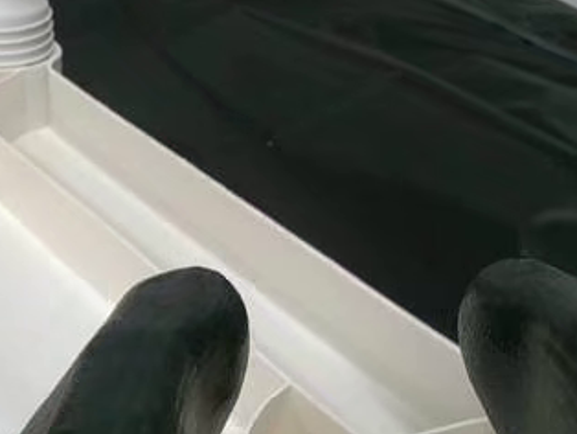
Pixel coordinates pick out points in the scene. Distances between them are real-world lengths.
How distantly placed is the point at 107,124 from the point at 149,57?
0.210 metres

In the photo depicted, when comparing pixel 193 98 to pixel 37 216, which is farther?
pixel 193 98

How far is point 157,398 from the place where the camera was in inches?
2.62

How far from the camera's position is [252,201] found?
1.248 ft

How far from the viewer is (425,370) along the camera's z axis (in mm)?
230

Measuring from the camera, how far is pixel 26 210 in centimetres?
30.7

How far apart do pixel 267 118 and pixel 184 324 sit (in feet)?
1.257

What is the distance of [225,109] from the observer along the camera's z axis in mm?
465

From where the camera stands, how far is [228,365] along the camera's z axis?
91 millimetres

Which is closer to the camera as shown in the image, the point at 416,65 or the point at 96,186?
the point at 96,186

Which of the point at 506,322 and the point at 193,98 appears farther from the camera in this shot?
the point at 193,98

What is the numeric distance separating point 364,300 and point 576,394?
0.175 meters

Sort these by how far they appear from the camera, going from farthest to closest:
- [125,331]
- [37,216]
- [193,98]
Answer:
[193,98]
[37,216]
[125,331]

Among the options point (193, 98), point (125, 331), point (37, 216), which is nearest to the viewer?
point (125, 331)

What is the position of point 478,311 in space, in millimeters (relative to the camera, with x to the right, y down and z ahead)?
(24, 12, 95)

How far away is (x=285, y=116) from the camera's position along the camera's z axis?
1.511 ft

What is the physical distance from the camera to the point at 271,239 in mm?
270

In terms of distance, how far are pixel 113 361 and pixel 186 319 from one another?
11mm

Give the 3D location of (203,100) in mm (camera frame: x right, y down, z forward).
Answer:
(-54, -73, 472)

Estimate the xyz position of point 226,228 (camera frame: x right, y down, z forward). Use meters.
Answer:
(-0.023, 0.005, 0.284)

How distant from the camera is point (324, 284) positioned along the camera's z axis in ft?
0.837

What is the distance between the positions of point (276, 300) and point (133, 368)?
206mm

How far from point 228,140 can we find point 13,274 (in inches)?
6.68
